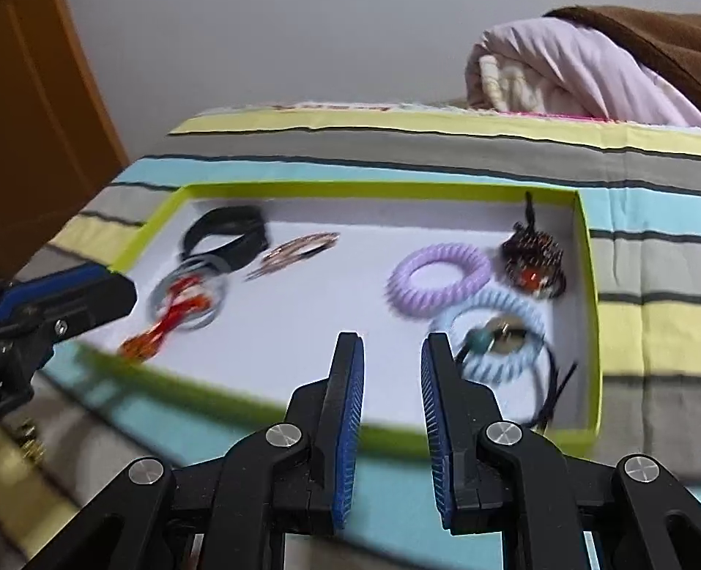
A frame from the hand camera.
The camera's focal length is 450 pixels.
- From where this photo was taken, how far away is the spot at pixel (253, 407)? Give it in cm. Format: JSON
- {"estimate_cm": 18.8}
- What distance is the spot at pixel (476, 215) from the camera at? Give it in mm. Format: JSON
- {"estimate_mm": 261}
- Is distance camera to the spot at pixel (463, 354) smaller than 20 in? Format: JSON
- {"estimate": true}
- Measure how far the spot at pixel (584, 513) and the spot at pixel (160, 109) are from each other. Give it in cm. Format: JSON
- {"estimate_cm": 145.9}
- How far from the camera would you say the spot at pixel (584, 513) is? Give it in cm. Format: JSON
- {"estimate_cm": 6.5}
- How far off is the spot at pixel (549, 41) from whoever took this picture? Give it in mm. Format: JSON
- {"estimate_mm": 492}
